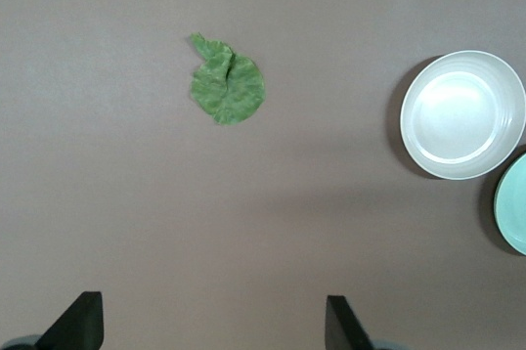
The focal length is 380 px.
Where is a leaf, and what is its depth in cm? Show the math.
Position in the image: (229, 83)
Edges: (196, 100), (241, 55)
Apparent span = √((241 − 196)² + (100 − 55)²) = 64 px
True span ≈ 9.7 cm
Depth = focal length × true span ÷ apparent span = 380 × 9.7 ÷ 64 = 57.6 cm
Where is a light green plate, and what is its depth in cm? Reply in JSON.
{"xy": [522, 196], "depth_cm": 61.6}
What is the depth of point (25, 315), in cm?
63.9
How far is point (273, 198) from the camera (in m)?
0.617
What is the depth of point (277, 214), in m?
0.621
